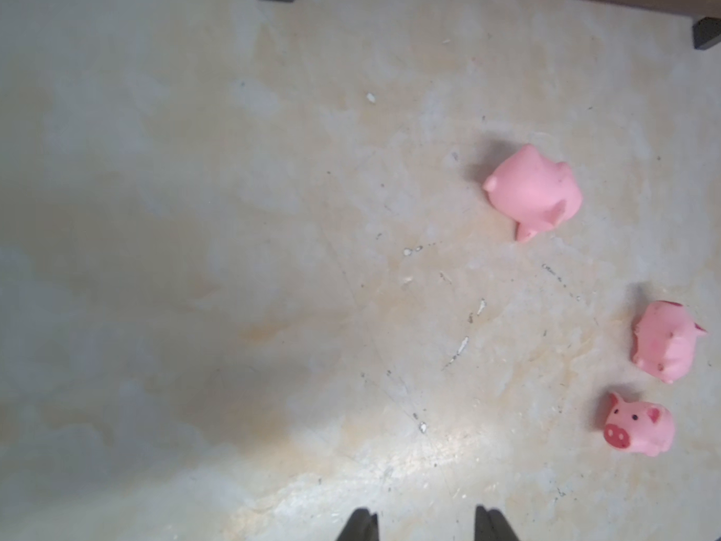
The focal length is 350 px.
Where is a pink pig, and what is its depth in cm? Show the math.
Position in the image: (532, 188)
Opposite edges: (510, 157), (558, 224)
Span in the image = sqrt((558 - 510)^2 + (224 - 157)^2) = 82 px
Physical span: about 3.7 cm
Distance from the camera = focal length * physical span / span in the image = 350 * 3.7 / 82 = 15.8 cm
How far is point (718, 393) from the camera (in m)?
0.275
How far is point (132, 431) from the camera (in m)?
0.123
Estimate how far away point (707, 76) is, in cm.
25.3
